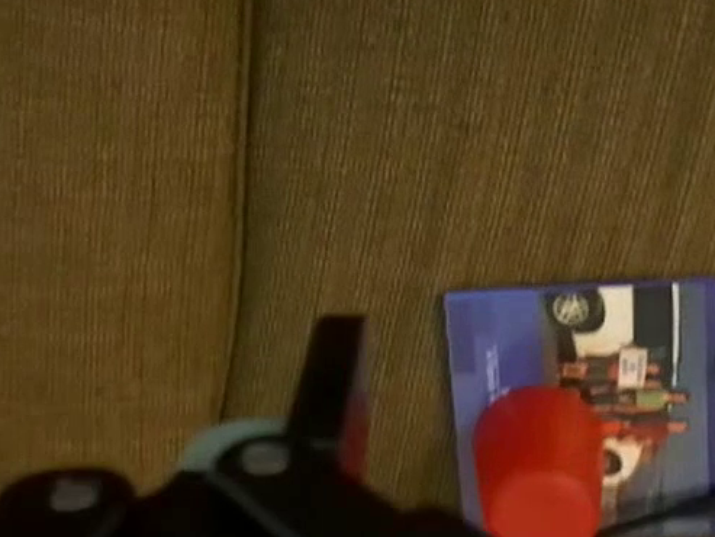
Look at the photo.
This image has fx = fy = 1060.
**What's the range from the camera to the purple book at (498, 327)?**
That's 0.593 m.

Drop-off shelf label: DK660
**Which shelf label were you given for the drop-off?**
DK660

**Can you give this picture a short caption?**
Red cup over a blue picture cover

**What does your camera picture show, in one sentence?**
It shows a red cup and a blue printed cover on brown ribbed fabric, with dark gripper parts in the foreground.

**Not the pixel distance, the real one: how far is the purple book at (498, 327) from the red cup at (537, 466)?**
Looks like 0.095 m.

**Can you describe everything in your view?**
A red cup sits over a blue, book-like item with a picture of people and a vehicle on it, at the lower right of a brown, ribbed fabric surface with a seam running down it. Dark, blurry gripper parts reach in from the bottom edge, with something pale blue-green partly hidden behind them.

